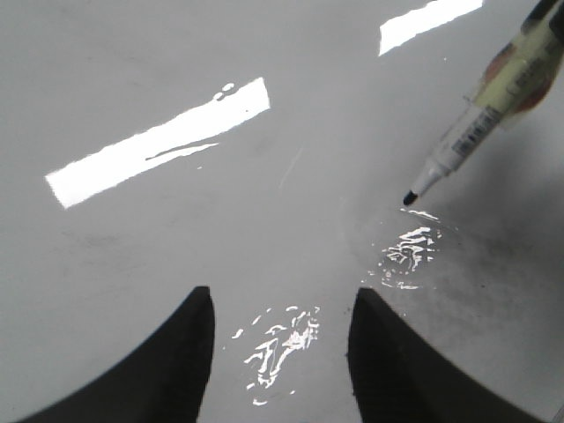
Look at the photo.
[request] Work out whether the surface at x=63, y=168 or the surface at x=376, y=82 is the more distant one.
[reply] The surface at x=376, y=82 is deeper.
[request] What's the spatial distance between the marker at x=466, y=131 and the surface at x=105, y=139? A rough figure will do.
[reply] I'd say 16 centimeters.
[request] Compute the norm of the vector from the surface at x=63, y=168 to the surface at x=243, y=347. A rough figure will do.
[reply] It's about 11 centimeters.
